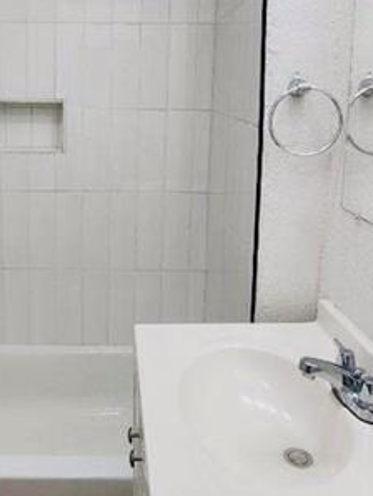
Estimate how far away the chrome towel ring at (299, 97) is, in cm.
129.5
